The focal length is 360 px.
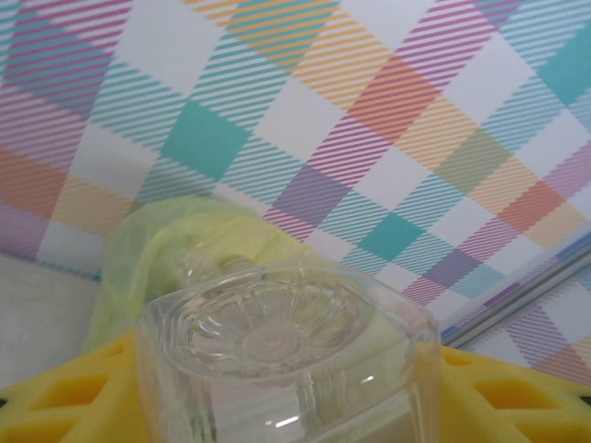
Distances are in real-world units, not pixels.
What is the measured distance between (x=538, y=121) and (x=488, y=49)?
0.496ft

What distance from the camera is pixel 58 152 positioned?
44.8cm

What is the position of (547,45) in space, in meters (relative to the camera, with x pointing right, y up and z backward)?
(0.317, 0.219, -0.443)

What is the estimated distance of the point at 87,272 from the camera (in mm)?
576

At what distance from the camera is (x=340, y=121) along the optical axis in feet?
1.547

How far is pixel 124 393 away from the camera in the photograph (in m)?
0.069

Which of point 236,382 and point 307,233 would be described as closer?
point 236,382

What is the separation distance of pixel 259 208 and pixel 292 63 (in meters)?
0.214

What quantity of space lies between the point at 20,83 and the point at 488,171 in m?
0.628

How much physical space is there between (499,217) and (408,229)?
165mm

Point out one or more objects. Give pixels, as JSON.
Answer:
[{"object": "small clear plastic bottle", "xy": [263, 341]}]

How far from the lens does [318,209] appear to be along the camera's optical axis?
1.851ft

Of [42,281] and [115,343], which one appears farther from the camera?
[42,281]

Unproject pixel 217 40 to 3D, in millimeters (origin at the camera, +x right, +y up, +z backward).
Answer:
(-79, 198, -390)

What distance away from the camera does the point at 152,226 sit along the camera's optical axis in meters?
0.294

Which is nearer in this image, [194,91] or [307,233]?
[194,91]

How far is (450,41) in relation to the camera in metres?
0.423

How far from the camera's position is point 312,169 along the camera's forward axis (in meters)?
0.514
